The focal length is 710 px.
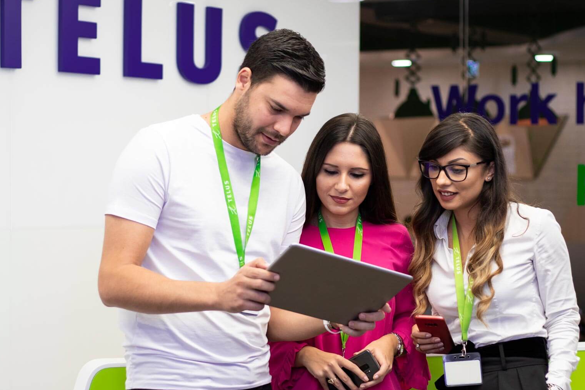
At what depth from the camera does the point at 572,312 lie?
7.65ft

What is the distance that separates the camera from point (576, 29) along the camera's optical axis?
6.64m

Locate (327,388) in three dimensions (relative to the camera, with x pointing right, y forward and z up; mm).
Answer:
(111, 2232, -611)

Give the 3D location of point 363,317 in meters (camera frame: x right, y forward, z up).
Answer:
(0.18, 1.84, -0.32)

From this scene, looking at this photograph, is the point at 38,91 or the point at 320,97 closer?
the point at 38,91

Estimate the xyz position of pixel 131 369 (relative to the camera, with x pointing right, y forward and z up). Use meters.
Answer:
(-0.43, 1.89, -0.47)

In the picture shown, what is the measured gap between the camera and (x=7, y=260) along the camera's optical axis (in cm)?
379

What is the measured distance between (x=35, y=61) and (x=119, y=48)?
469 millimetres

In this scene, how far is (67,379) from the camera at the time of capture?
397 centimetres

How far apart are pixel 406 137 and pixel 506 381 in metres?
4.63

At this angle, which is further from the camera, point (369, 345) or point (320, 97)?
point (320, 97)

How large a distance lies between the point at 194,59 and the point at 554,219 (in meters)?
2.56

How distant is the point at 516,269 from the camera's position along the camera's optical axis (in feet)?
7.59

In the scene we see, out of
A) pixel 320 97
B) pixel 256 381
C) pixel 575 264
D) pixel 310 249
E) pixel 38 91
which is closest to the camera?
pixel 310 249

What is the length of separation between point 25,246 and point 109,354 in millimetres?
799

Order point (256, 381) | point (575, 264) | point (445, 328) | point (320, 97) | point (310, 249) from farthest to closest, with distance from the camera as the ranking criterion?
point (575, 264) > point (320, 97) > point (445, 328) > point (256, 381) > point (310, 249)

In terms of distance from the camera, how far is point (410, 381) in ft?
8.05

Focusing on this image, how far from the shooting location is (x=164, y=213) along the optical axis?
185cm

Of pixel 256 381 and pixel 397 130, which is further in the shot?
pixel 397 130

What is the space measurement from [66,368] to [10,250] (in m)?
0.75

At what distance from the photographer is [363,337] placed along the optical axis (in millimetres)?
2331

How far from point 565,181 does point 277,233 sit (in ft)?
17.1

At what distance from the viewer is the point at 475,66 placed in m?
6.64
